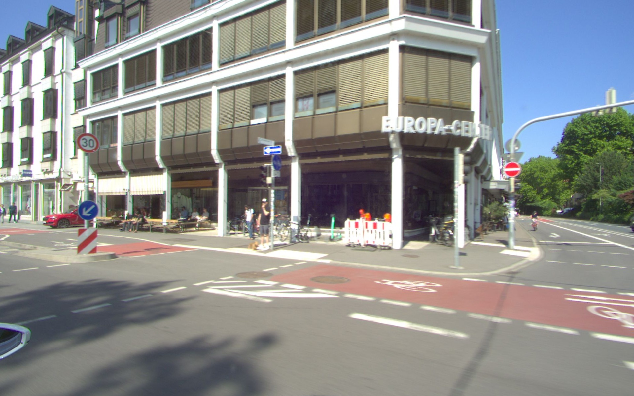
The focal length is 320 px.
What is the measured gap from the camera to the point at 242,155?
1587cm

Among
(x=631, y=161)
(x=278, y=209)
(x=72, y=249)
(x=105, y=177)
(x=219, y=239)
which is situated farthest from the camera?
(x=631, y=161)

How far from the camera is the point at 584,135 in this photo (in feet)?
238

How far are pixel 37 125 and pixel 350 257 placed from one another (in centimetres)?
3172

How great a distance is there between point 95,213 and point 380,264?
8.86m

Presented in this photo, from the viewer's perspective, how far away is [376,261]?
9.92 meters

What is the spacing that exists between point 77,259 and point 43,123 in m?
24.9

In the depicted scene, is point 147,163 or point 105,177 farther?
point 105,177

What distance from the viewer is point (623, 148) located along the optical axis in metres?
67.5

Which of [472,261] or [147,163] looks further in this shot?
[147,163]

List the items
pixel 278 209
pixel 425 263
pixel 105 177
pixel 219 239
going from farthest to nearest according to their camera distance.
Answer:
pixel 105 177 → pixel 278 209 → pixel 219 239 → pixel 425 263

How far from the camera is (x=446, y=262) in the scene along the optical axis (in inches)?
389

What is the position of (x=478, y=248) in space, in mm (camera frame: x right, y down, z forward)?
(6676, 1760, 13417)

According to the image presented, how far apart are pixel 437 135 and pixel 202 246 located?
10121 millimetres

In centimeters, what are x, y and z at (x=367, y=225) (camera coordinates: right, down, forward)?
(189, 81, 1239)

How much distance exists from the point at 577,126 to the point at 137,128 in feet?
290

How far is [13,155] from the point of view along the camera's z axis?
107 feet

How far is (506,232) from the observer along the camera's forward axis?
24283mm

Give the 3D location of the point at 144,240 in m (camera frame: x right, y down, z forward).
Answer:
(-8.08, 1.62, 15.12)

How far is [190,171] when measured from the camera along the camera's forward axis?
18.4 m

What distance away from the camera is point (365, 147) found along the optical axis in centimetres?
1297

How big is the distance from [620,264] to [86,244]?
16544 millimetres
